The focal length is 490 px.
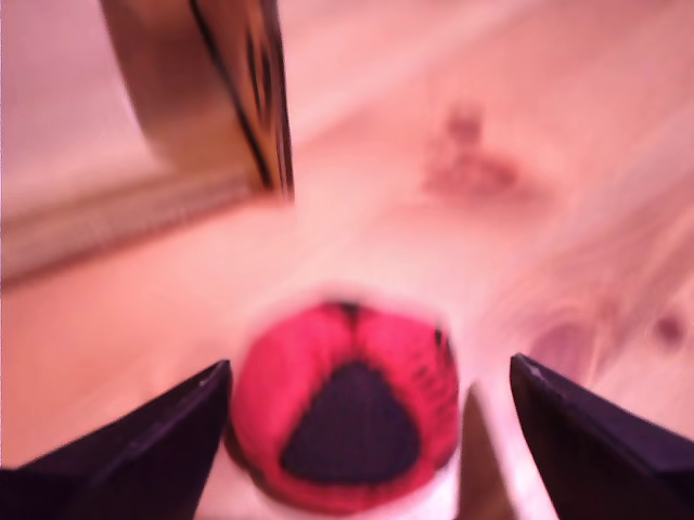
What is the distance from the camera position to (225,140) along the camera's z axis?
0.162m

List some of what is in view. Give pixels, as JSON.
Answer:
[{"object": "cardboard dice tower", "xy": [205, 92]}]

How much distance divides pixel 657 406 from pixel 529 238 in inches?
2.28

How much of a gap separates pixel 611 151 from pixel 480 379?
0.314ft

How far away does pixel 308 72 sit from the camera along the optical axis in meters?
0.179

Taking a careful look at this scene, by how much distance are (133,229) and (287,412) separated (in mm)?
84

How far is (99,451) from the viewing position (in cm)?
8.3

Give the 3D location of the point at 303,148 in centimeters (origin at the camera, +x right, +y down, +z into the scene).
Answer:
(-1.6, -3.9, 16.5)

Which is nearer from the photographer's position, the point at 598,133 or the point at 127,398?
the point at 127,398

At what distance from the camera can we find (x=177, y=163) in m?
0.158

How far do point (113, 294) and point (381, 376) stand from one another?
8.7 centimetres

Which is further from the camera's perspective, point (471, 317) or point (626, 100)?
point (626, 100)

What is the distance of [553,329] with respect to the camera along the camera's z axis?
142mm

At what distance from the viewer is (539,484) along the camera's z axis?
123 millimetres

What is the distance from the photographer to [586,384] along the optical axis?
0.134 m

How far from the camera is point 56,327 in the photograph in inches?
5.44

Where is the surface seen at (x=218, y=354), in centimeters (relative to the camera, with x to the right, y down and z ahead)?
(-3.6, 2.5, 13.5)
